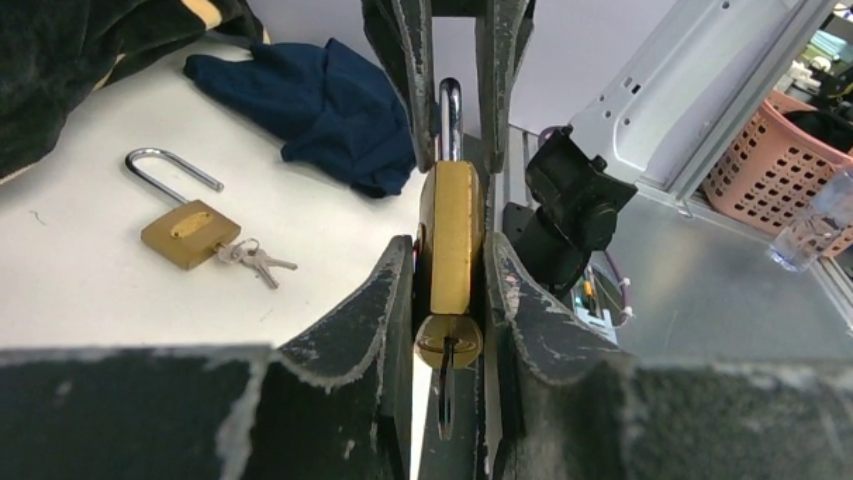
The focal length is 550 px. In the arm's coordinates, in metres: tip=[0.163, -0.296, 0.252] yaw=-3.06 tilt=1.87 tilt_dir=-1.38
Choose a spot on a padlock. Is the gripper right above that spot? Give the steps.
Padlock: pixel (452, 204)
Where the gripper would land: (450, 243)
Error right in the picture ≈ -0.005 m
Error up in the picture ≈ -0.009 m, after correcting for the viewing angle (in raw pixels, the point is above the landing spot)
Picture right, in the arm's axes = (cos(yaw), sin(yaw)) = (cos(-3.06), sin(-3.06)) = (-0.997, -0.082)
Picture up, in the arm's axes = (-sin(yaw), cos(yaw)) = (0.082, -0.997)
Move = error right × picture right + error up × picture up = -0.005 × (-0.997, -0.082) + (-0.009) × (0.082, -0.997) = (0.004, 0.009) m
New position = tip + move = (0.163, -0.296) + (0.004, 0.009) = (0.167, -0.287) m
Distance to move = √(0.004² + 0.009²) = 0.010 m
Lined up (within 0.02 m)? 0.010 < 0.02, so yes
